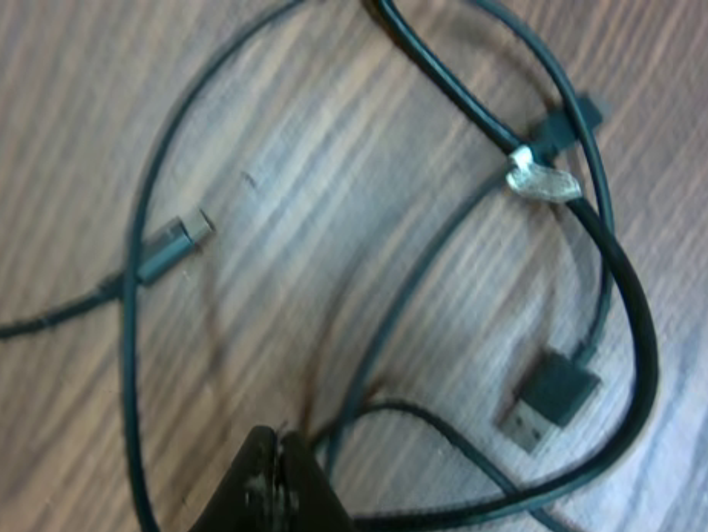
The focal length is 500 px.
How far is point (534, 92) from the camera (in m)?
0.153
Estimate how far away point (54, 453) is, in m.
0.167
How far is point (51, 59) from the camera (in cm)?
16.7
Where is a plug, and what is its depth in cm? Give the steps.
Pixel: (558, 385)
Opposite edges: (516, 442), (573, 365)
Size in the image = √((573 − 516)² + (442 − 365)²) = 96 px
True size ≈ 2.9 cm
Distance = focal length × true size ÷ size in the image = 500 × 2.9 ÷ 96 = 15.1 cm
